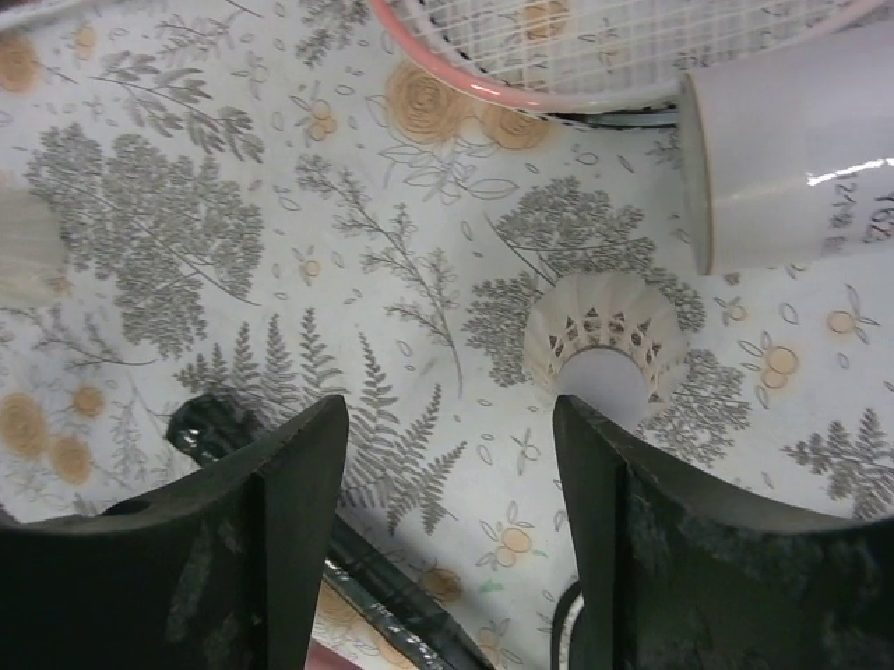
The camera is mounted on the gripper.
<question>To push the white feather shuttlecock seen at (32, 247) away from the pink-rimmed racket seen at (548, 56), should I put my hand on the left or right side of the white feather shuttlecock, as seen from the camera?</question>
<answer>right</answer>
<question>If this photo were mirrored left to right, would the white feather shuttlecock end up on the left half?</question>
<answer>no</answer>
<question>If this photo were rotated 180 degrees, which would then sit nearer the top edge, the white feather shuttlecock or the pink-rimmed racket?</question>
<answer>the white feather shuttlecock</answer>
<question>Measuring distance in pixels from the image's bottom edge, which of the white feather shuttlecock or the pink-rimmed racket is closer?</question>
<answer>the white feather shuttlecock</answer>
